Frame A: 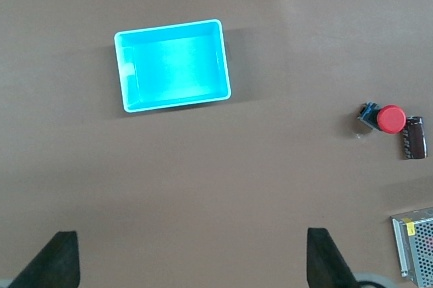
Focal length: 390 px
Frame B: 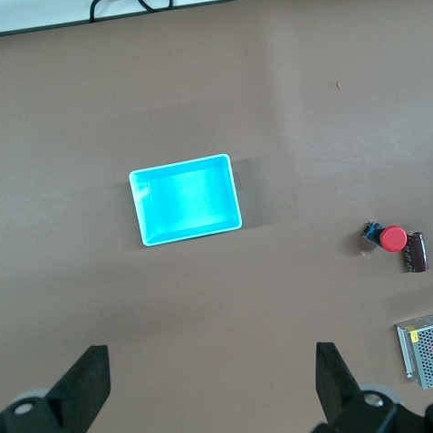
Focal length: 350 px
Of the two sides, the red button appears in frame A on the right.
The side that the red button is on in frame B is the right.
